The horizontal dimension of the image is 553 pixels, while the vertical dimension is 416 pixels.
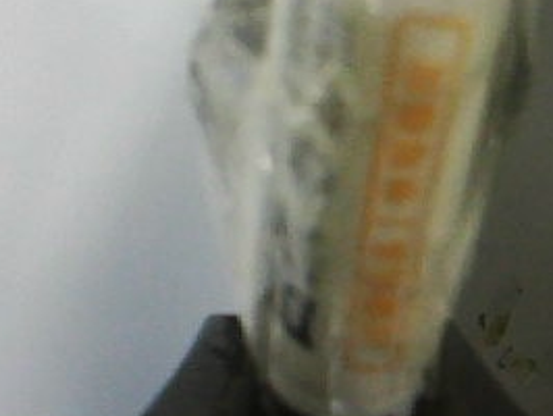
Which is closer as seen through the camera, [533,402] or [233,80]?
[233,80]

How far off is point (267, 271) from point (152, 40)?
0.227 meters

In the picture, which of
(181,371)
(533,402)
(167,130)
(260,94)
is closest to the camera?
(260,94)

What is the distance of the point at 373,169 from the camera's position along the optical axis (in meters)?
0.080

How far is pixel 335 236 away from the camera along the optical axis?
8.6 centimetres

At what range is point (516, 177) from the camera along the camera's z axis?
1.059 meters

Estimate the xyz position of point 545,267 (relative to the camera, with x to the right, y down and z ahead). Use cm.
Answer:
(28.3, 6.2, 106.1)

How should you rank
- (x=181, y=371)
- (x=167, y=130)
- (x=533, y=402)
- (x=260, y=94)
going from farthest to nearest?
(x=533, y=402), (x=167, y=130), (x=181, y=371), (x=260, y=94)

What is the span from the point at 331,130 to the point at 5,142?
23.1cm

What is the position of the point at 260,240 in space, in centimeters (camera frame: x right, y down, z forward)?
(-0.1, 0.3, 9.3)

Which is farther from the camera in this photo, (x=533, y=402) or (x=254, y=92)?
(x=533, y=402)

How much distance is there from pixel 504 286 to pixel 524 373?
0.311 feet

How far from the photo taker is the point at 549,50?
1.035 meters

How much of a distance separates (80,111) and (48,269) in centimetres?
5.4

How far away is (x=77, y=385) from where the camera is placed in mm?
359

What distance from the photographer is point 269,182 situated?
88mm

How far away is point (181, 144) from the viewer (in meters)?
0.338

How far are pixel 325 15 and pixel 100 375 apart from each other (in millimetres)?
306

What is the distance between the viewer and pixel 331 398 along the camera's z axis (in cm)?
10.1

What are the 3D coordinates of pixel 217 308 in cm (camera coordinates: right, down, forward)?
(-2.2, 3.8, 38.8)

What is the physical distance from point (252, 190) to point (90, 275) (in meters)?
0.256

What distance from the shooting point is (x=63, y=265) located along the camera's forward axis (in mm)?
330

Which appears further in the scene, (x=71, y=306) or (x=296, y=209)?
(x=71, y=306)
